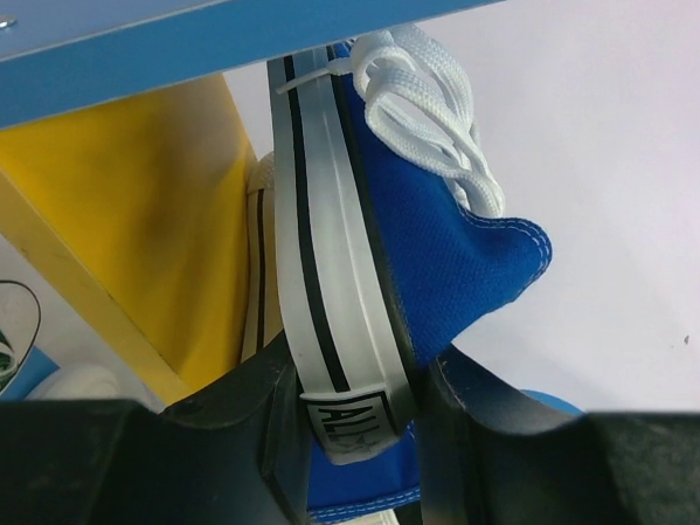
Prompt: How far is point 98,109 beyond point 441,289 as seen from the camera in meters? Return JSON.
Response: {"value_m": 0.028}

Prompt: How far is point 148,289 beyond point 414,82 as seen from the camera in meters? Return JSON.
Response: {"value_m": 0.028}

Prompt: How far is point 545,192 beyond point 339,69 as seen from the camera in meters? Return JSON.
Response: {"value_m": 0.376}

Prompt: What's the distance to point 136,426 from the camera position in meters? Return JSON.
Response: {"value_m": 0.034}

